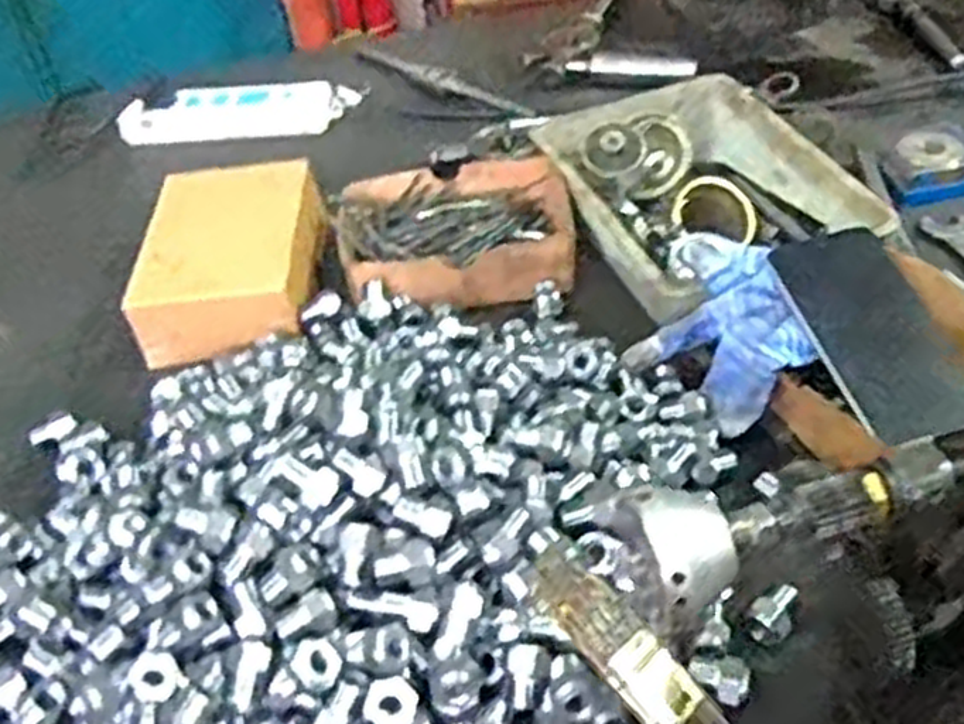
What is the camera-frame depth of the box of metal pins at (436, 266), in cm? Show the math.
Edges: (337, 251), (573, 219)
Real size across the view ~ 18.1 cm
Size in pixels = sqrt((573 - 337)**2 + (251 - 219)**2) = 238 px
Focal length ~ 1030 px
Depth = focal length * real size / size in pixels = 1030 * 18.1 / 238 = 78.3 cm
